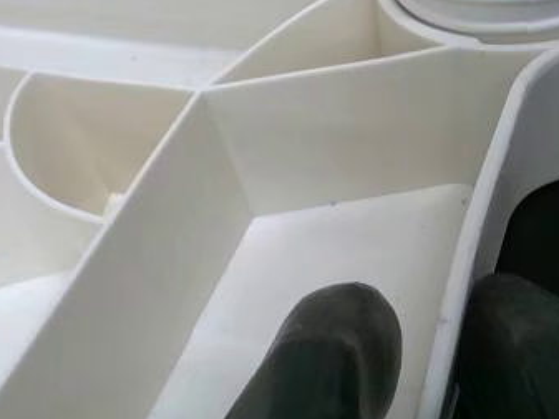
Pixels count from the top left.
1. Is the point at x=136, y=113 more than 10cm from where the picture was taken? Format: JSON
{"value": true}
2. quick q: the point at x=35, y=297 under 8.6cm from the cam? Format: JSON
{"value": false}
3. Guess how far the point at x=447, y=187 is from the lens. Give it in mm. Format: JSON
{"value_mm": 148}
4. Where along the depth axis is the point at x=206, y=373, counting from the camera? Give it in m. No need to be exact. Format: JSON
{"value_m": 0.14}
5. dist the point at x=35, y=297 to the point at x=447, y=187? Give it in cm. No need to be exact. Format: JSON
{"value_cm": 10}
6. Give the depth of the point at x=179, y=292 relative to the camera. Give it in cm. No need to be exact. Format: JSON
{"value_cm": 14}
